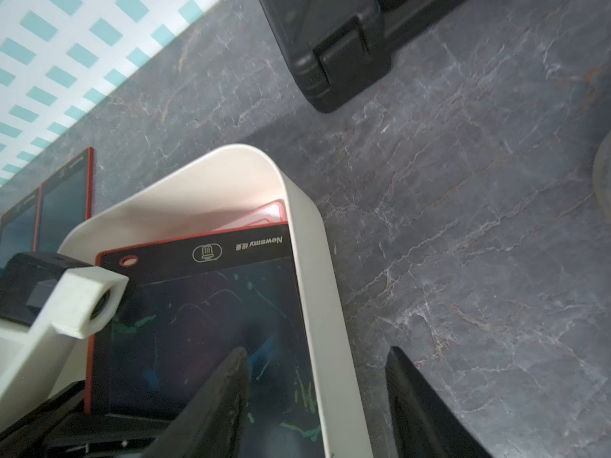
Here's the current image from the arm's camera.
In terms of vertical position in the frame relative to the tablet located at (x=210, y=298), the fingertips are further down.
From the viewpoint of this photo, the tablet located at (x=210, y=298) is 17.3 centimetres away.
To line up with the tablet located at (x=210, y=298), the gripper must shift left.
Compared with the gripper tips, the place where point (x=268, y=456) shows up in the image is lower.
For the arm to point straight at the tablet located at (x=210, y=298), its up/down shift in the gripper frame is 3.2 centimetres down.
